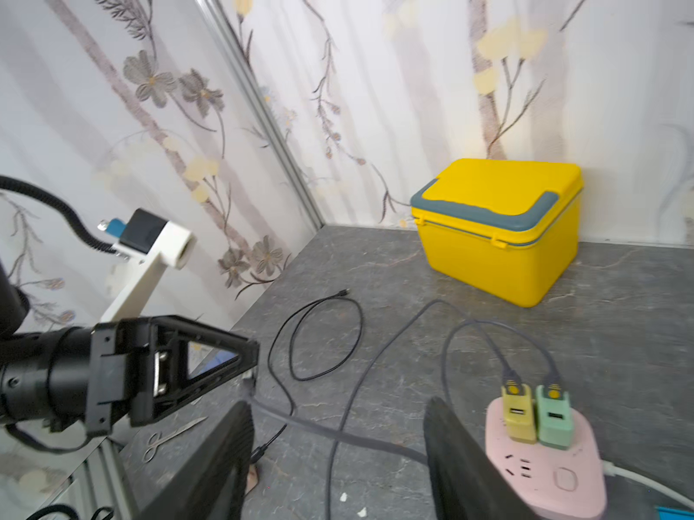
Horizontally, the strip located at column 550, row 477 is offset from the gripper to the right.
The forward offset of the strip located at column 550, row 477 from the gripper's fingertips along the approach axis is 0.102 m.
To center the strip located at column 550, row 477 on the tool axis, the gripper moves 0.210 m to the right and 0.222 m down.
